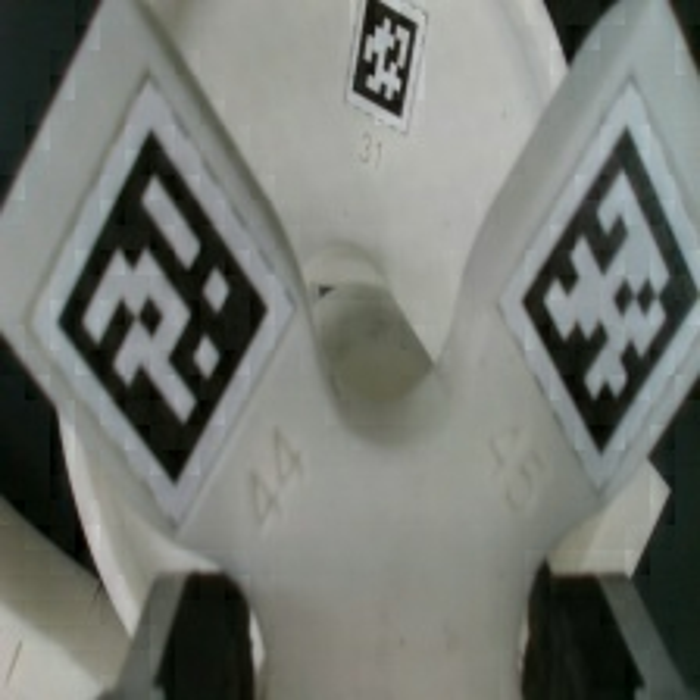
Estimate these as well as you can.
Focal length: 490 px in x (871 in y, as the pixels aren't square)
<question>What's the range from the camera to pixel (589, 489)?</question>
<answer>2.6 inches</answer>
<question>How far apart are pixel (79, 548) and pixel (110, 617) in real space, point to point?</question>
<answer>0.8 inches</answer>
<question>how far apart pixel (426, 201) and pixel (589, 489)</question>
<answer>5.4 inches</answer>
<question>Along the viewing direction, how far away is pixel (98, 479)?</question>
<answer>7.3 inches</answer>
